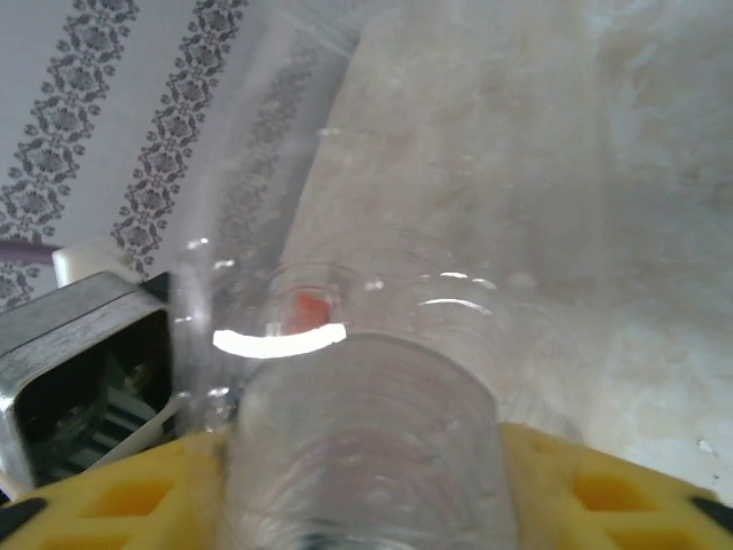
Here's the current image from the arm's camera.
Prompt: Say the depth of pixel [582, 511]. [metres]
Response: around 0.061 m

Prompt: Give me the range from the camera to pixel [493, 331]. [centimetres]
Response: around 40.4 cm

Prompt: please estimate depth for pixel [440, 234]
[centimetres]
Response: around 48.9 cm

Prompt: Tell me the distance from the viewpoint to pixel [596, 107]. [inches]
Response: around 15.4 in

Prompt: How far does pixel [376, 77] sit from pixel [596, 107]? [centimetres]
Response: around 38.0 cm

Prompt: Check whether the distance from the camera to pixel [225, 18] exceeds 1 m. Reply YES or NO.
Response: NO

